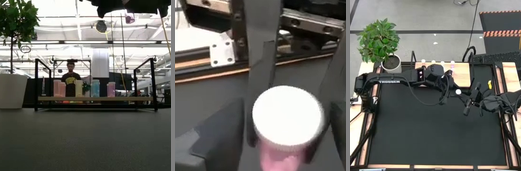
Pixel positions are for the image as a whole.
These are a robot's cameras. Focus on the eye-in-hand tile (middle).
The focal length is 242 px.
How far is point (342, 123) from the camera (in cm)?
9.1
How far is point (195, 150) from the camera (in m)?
0.06
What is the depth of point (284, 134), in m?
0.09
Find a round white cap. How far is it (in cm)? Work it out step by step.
Position in the image: (286, 114)
Edge pixels: (255, 102), (320, 133)
Apparent span = √((320 − 255)² + (133 − 102)²) = 72 px
True span ≈ 2.8 cm
Depth = focal length × true span ÷ apparent span = 242 × 2.8 ÷ 72 = 9.4 cm
